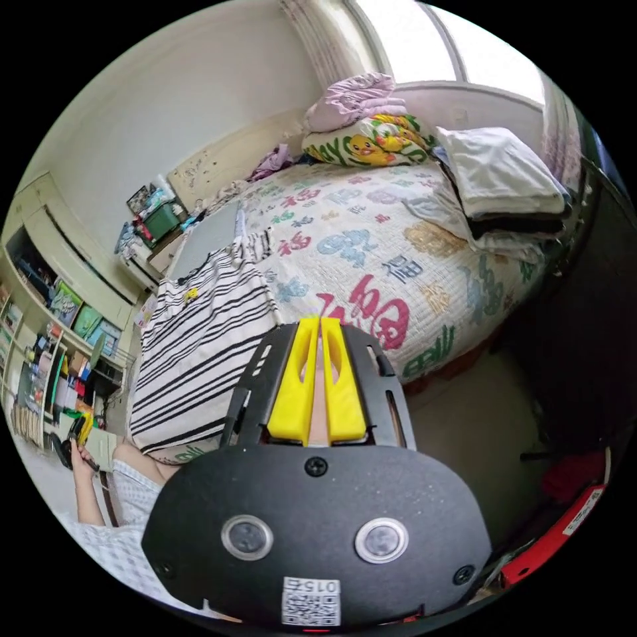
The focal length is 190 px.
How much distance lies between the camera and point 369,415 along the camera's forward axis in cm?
6.3

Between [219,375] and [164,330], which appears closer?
[219,375]

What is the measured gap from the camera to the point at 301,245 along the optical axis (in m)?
0.538

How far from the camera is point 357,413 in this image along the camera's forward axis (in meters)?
0.065

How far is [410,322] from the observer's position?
0.335 metres

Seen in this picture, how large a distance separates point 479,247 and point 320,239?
1.448 ft

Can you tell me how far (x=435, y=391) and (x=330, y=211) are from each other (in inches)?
32.36

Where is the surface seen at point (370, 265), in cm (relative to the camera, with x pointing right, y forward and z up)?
(12.1, 42.5, 14.0)

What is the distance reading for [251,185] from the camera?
1.375 meters

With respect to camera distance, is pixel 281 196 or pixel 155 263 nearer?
pixel 281 196

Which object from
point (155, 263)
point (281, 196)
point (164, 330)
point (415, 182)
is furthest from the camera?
point (155, 263)

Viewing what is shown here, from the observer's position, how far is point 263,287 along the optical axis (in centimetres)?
47.5

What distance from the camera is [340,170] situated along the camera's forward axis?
93.3cm

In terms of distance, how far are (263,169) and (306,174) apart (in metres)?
0.738

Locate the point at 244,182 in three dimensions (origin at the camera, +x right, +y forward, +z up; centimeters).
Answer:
(-70.4, 137.3, 132.0)

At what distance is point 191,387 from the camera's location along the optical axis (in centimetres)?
35.5

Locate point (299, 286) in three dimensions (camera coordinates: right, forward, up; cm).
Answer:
(-4.9, 43.9, 8.8)

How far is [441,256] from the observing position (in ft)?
1.232

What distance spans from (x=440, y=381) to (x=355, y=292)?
60.5 cm

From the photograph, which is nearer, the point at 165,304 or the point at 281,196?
the point at 165,304

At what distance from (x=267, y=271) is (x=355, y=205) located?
40.1cm

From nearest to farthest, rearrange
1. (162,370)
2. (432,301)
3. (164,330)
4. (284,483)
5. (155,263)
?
(284,483) < (432,301) < (162,370) < (164,330) < (155,263)

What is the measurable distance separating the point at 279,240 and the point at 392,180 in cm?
61.3
